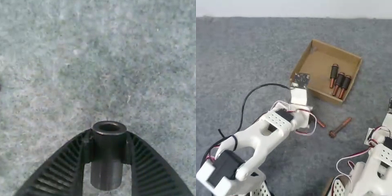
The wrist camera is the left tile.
Question: Can you estimate how far the black cylindrical metal sleeve at <107, 168> is from the surface at <46, 35>? Tell me briefly.
Answer: About 9.0 cm.

Question: Is it the case that the black cylindrical metal sleeve at <107, 168> lies farther from the camera than the surface at <75, 36>? Answer yes or no.
Answer: no

Question: Can you tell how far the surface at <46, 35> is from the camera? Tell me briefly.
Answer: Looks like 14.1 cm.

Question: Check which of the surface at <68, 159> and the surface at <184, 195> is farther from the camera. Answer in a sentence.
Answer: I'd go with the surface at <68, 159>.

